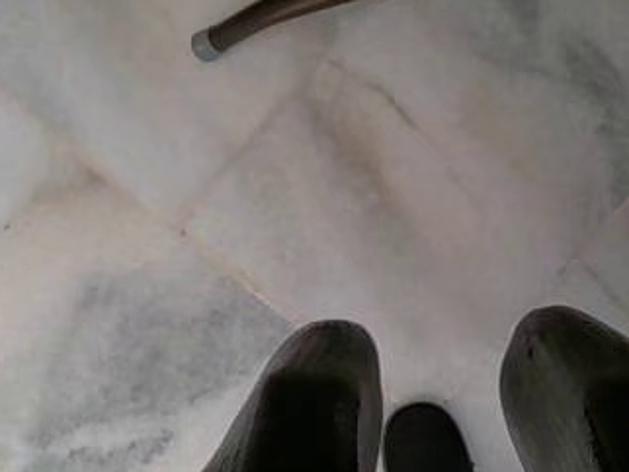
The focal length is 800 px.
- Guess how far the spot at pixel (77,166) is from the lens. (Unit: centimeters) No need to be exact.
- I'd say 73 centimeters.
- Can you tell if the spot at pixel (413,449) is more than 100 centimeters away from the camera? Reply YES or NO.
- NO
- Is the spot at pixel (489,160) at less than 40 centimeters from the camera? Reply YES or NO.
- NO
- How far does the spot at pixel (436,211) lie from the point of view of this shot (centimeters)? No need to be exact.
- Close to 69 centimeters.
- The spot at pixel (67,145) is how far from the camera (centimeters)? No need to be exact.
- Looks like 73 centimeters.
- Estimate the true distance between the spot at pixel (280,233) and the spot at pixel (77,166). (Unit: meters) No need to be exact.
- About 0.19 meters.
